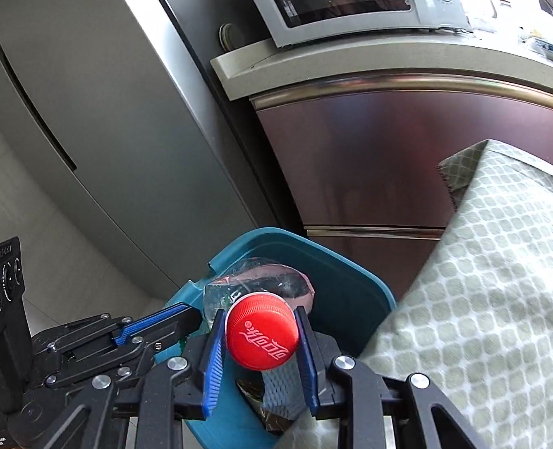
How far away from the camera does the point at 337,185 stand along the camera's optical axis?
0.486 meters

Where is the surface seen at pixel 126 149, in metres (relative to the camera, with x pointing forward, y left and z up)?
(0.439, 0.301, 0.162)

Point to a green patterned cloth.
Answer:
[504, 298]

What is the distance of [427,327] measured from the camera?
10.1 cm

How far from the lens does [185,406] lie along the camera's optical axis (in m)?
0.056

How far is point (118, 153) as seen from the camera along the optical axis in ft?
1.487

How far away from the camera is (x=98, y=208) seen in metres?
0.672

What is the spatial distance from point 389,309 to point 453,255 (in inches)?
2.62

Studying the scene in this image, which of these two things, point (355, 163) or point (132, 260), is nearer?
point (355, 163)

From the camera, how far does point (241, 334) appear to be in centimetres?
9.1

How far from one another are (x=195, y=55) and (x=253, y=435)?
0.535 m

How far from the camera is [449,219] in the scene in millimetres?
433

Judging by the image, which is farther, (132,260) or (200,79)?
(132,260)

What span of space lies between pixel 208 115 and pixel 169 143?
8.7 centimetres

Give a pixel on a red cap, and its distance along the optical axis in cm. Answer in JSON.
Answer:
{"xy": [261, 336], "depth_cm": 9.1}

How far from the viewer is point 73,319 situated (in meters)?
0.864

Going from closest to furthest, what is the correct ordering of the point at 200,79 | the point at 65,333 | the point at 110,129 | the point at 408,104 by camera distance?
the point at 65,333 → the point at 408,104 → the point at 200,79 → the point at 110,129

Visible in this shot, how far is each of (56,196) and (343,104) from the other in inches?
41.62

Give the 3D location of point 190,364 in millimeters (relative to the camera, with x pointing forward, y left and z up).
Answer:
(72, 29, -46)

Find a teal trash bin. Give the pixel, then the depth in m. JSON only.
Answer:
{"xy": [343, 265], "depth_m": 0.208}
